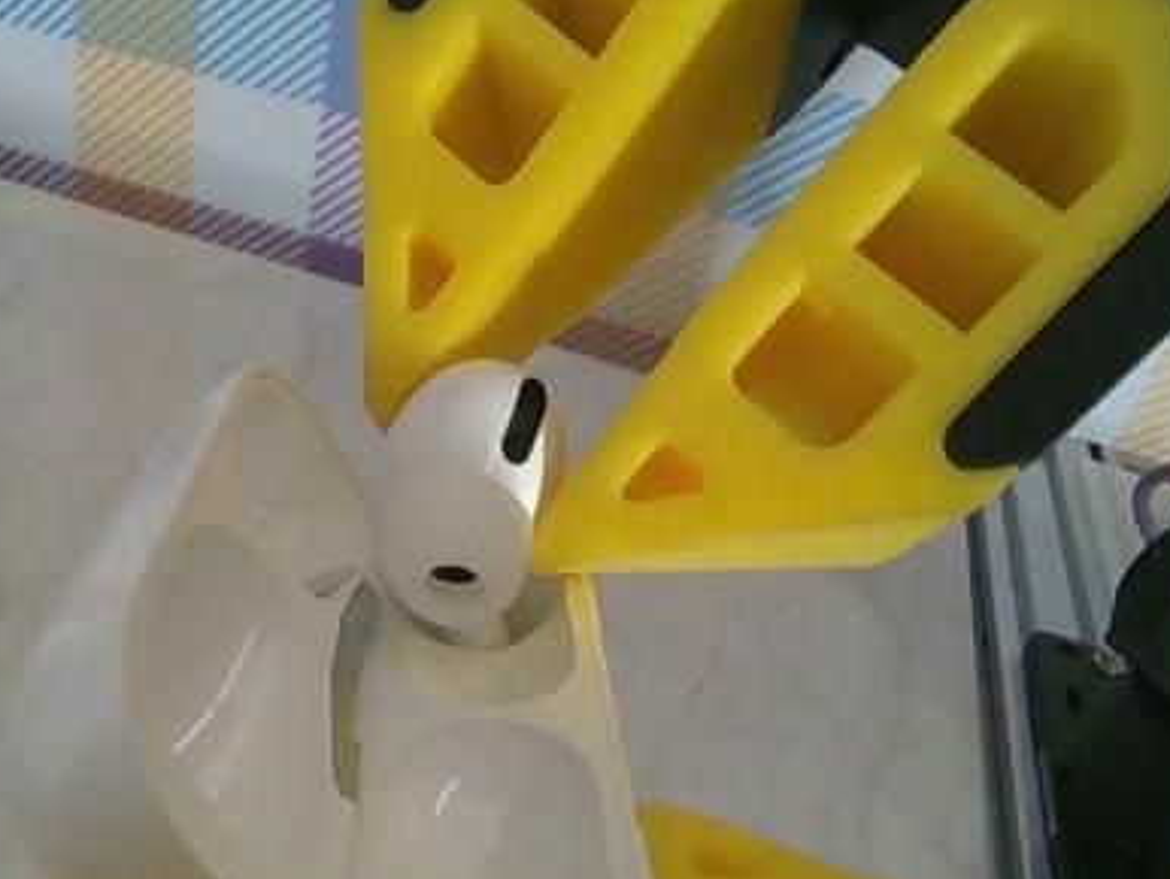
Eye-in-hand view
[request] distance the lid near [171, 777] and the white earbud near [474, 465]
(Unit: cm) Number only.
[reply] 4.0
[request] closer one? the lid / the white earbud
[reply] lid
[request] For a two-finger grasp, how wide is the white earbud, in cm? Number only.
[reply] 1.2
